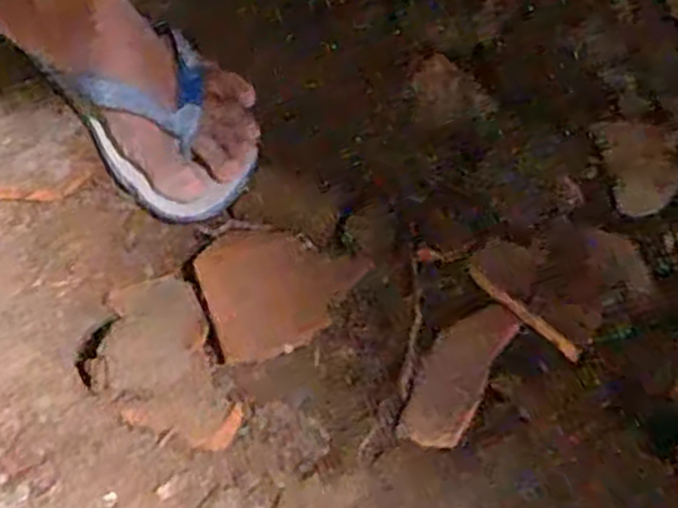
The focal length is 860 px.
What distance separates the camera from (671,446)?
495mm

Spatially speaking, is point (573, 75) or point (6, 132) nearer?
point (6, 132)

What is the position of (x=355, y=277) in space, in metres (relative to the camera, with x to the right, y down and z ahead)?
(0.011, 0.015, 0.554)

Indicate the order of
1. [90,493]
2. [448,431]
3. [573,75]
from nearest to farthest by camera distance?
[90,493] < [448,431] < [573,75]

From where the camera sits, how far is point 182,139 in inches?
22.21

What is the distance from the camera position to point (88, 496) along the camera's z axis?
1.488 ft

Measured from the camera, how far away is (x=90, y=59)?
0.558 m

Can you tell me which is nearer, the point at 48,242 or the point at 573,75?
the point at 48,242

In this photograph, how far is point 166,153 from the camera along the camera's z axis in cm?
56.0

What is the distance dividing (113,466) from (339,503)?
12.4 cm

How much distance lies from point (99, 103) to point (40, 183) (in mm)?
66

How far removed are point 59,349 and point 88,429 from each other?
5.6 cm

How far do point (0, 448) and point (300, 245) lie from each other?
213 millimetres

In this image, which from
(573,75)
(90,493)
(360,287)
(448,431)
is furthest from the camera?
(573,75)

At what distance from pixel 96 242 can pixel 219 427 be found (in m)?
0.157

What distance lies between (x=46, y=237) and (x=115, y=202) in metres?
0.050

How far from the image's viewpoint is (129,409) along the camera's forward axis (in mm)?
480

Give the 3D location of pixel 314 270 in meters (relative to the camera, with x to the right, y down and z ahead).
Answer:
(-0.016, 0.011, 0.552)

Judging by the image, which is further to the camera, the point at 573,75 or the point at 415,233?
the point at 573,75

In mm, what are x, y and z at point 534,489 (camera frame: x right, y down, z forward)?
(109, 131, 487)

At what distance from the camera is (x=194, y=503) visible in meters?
0.461

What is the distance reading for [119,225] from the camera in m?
0.561

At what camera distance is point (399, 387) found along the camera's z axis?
516mm
